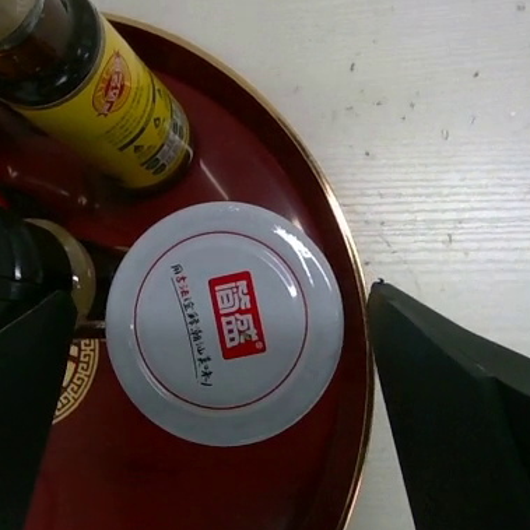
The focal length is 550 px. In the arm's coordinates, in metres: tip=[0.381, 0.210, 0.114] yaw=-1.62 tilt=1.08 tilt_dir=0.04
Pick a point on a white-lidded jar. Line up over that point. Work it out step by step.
White-lidded jar: at (223, 320)
Going straight down, the gripper lands at: (219, 299)
Error right in the picture ≈ 0.002 m
Error up in the picture ≈ -0.007 m
Picture right, in the arm's axes = (cos(yaw), sin(yaw)) = (cos(-1.62), sin(-1.62)) = (-0.049, -0.999)
Picture up, in the arm's axes = (-sin(yaw), cos(yaw)) = (0.999, -0.049)
Move = error right * picture right + error up * picture up = 0.002 * (-0.049, -0.999) + (-0.007) * (0.999, -0.049) = (-0.007, -0.002) m
Goal = tip + move = (0.381, 0.210) + (-0.007, -0.002) = (0.374, 0.208) m
Length of the move = sqrt((-0.007)^2 + (-0.002)^2) = 0.007 m
Already lined up (within 0.02 m)? 0.007 < 0.02, so yes
